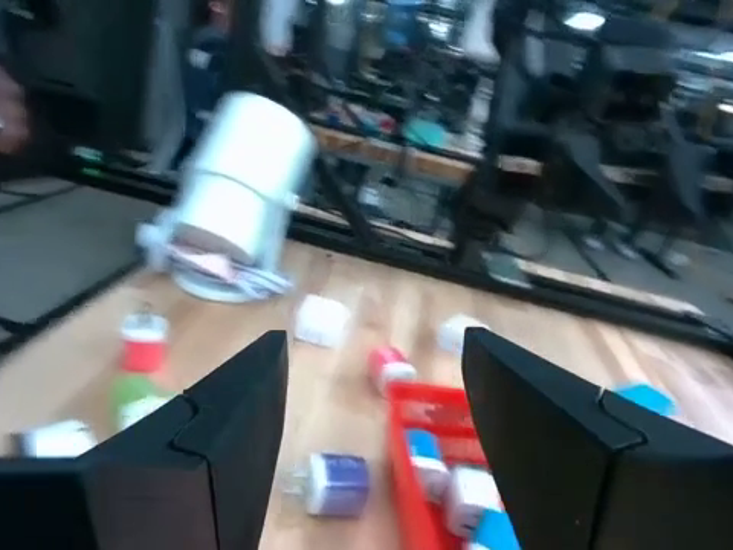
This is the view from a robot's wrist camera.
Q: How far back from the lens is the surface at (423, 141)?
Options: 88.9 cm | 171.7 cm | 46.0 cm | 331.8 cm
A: 171.7 cm
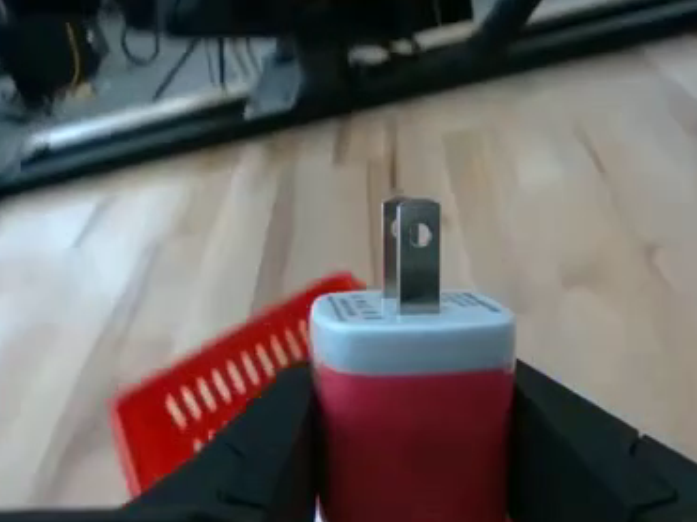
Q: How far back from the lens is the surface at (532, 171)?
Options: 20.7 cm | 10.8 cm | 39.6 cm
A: 39.6 cm
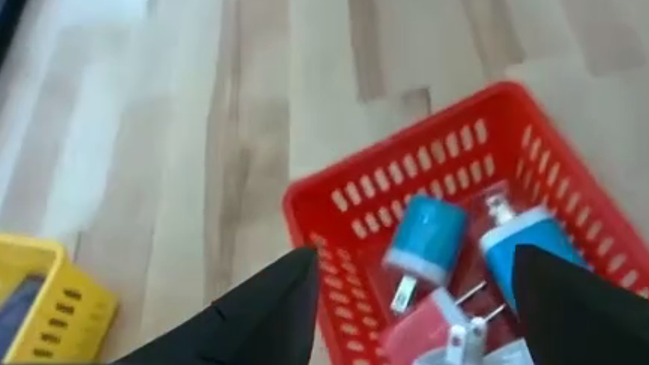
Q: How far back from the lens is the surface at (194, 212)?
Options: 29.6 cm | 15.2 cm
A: 29.6 cm
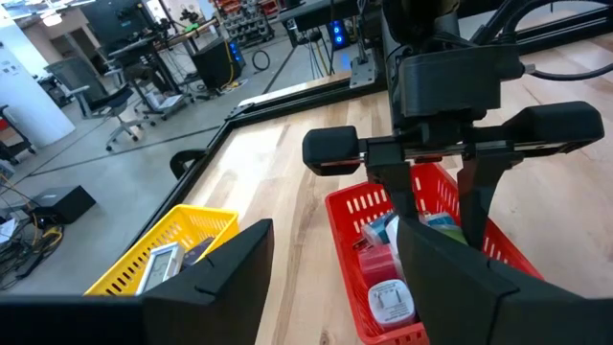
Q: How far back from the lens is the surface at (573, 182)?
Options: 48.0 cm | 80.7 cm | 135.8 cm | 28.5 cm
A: 28.5 cm
